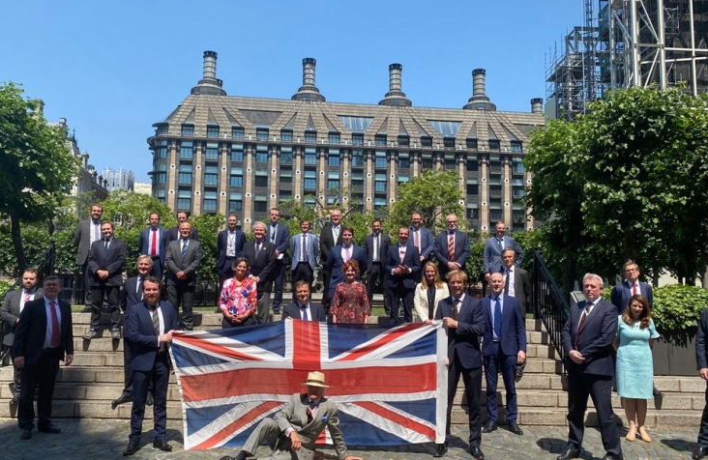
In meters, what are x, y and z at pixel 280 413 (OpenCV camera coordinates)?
(-0.79, 1.97, 6.27)

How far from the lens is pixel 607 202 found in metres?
16.6

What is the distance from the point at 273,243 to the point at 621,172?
11013mm

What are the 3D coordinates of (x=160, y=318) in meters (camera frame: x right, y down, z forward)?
(-2.33, 1.06, 6.99)

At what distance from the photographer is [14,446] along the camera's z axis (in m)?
6.81

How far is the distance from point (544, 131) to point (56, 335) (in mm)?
20440

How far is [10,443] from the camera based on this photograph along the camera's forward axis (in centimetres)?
696

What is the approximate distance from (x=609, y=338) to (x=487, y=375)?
1684mm

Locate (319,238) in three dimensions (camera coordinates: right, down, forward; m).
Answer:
(-0.66, 0.16, 11.27)

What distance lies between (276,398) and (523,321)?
334 cm

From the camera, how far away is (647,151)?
55.5ft

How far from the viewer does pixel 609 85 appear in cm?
4225

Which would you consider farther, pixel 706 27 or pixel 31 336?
pixel 706 27

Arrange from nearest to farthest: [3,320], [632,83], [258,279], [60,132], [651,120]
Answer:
[3,320] → [258,279] → [651,120] → [60,132] → [632,83]

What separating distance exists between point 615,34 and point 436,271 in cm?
3550

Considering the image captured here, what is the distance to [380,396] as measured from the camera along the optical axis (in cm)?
707

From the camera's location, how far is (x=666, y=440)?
7.62m

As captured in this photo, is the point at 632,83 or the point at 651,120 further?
the point at 632,83

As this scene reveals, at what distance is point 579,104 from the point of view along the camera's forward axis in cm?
5390

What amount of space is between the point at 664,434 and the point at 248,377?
5611mm

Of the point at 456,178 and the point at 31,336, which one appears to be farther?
the point at 456,178

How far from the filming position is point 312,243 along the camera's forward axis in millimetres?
11011

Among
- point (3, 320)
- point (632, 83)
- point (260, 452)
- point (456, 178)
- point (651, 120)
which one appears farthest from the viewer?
point (456, 178)
